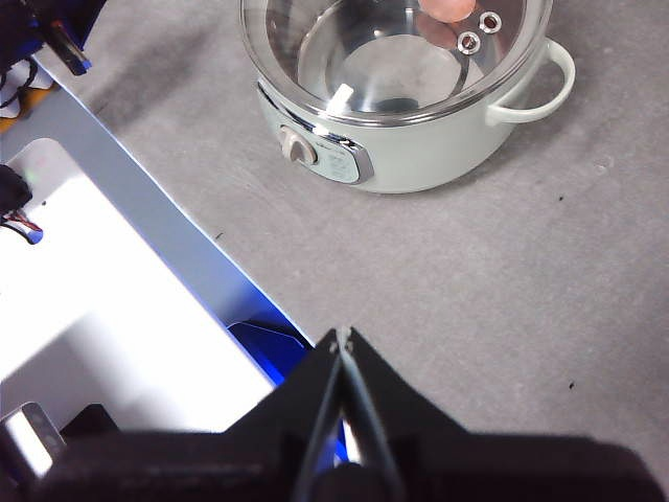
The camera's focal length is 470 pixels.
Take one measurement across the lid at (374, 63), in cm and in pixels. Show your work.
Actual span ≈ 19.7 cm
Edge pixels: (255, 63), (522, 63)
Apparent span = 522 − 255 = 267 px
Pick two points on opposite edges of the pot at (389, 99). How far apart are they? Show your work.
Actual span ≈ 23.3 cm
Edge pixels: (259, 96), (567, 96)
Apparent span = 567 − 259 = 308 px
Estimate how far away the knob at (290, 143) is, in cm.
38.8
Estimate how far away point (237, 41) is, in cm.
54.2
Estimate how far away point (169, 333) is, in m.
0.451
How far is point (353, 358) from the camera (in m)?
0.109
